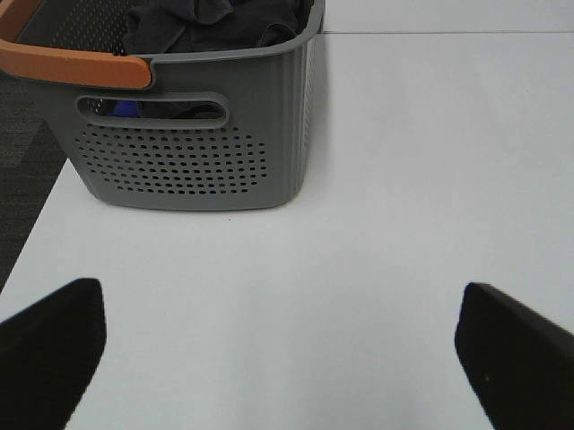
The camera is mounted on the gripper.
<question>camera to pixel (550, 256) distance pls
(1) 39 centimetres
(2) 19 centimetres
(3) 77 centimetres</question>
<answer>1</answer>
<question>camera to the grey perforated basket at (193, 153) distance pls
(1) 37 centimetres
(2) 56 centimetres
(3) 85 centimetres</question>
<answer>1</answer>
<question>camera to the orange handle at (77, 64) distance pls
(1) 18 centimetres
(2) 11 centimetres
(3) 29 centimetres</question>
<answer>3</answer>
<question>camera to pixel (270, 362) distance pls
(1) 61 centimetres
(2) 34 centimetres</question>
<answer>2</answer>
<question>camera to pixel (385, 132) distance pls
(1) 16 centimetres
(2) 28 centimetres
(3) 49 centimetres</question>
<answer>3</answer>
